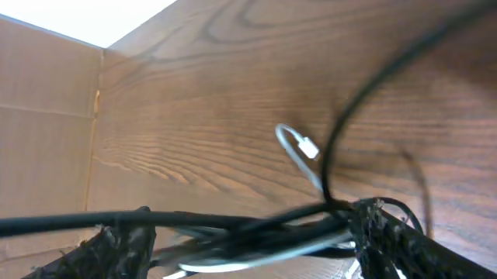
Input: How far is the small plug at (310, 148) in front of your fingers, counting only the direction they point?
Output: 16.5 cm.
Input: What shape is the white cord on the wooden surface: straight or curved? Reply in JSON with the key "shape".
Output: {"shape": "curved"}
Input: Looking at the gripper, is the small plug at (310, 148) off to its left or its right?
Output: Right.
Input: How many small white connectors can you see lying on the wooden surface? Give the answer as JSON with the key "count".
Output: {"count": 1}
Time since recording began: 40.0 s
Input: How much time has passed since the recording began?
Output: 40.0 seconds
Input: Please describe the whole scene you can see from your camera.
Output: A brown wooden surface with visible grain fills much of the view, and a short white cable with a small connector lies on it. Dark, blurry parts, probably of the gripper, reach across the foreground along with black cables. Beige floor tiles with visible joints show at the left.
